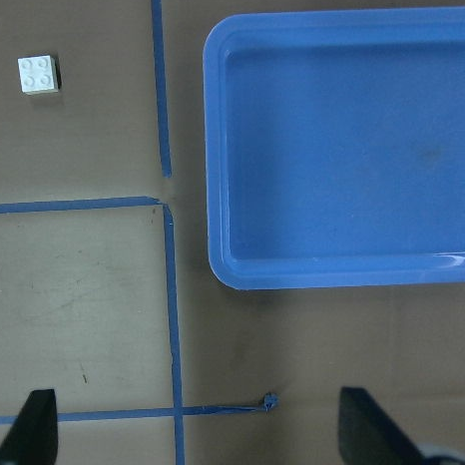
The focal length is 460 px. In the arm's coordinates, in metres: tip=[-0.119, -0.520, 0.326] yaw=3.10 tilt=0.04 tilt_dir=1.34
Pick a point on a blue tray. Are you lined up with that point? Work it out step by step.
Blue tray: at (344, 113)
Going straight down, the gripper lands at: (178, 236)
Offset right in the image: about 0.170 m
Offset up in the image: about 0.127 m
Image right, in the arm's axes = (cos(yaw), sin(yaw)) = (cos(3.10), sin(3.10)) = (-0.999, 0.042)
Image up, in the arm's axes = (-sin(yaw), cos(yaw)) = (-0.042, -0.999)
Move = offset right * image right + offset up * image up = 0.170 * (-0.999, 0.042) + 0.127 * (-0.042, -0.999) = (-0.175, -0.120) m
Goal = tip + move = (-0.119, -0.520) + (-0.175, -0.120) = (-0.294, -0.640) m
Distance to move = sqrt((-0.175)^2 + (-0.120)^2) = 0.212 m
Lined up (within 0.02 m)? 0.212 >= 0.02, so no
